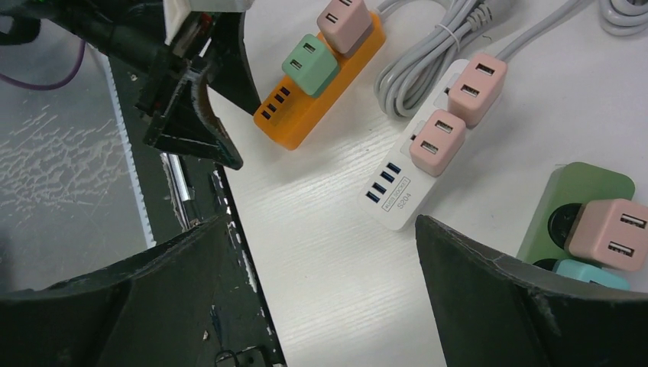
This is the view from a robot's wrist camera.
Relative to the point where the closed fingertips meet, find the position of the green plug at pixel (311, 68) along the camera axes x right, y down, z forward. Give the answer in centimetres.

(-0.8, -11.7, 13.4)

